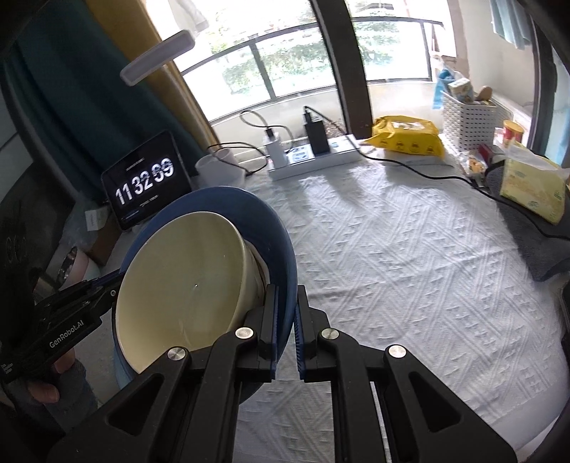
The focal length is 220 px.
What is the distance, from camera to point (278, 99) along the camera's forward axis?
169.4cm

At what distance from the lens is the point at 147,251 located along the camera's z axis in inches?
6.16

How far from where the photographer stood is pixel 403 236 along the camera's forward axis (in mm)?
257

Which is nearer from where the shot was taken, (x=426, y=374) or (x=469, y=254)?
(x=426, y=374)

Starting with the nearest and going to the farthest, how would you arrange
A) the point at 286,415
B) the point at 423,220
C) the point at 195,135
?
the point at 286,415
the point at 423,220
the point at 195,135

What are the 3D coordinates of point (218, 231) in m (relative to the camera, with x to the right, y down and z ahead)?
(-0.042, -0.001, 0.142)

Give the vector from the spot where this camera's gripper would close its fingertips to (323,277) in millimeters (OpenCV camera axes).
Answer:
(50, 19, 133)

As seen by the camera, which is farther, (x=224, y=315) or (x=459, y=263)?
(x=459, y=263)

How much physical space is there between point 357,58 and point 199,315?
1.818 feet

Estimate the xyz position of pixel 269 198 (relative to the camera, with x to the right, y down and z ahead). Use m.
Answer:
(-0.022, -0.062, 0.397)

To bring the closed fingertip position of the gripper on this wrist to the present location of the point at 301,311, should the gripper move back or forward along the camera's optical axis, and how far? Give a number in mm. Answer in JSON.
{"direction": "back", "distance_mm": 36}

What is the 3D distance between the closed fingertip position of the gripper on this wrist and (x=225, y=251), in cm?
4.8

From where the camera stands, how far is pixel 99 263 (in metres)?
0.424

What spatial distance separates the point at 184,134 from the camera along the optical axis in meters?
0.433

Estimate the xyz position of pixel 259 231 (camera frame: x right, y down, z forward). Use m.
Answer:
(-0.015, -0.001, 0.149)

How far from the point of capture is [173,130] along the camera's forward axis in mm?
422

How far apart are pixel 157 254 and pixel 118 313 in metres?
0.060

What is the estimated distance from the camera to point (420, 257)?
0.229m

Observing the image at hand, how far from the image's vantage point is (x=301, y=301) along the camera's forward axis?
10.1 cm

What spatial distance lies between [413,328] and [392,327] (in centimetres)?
2.4

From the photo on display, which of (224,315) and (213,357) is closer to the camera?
(213,357)

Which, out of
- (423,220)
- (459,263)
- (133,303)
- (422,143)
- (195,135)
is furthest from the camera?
(195,135)

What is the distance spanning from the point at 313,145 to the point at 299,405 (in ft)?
1.325

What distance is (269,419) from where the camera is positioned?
16.6 cm

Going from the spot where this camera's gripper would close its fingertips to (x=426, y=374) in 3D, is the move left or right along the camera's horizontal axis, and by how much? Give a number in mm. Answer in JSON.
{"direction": "right", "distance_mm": 48}

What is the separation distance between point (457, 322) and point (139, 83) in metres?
0.640

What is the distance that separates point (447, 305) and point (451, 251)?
7.2cm
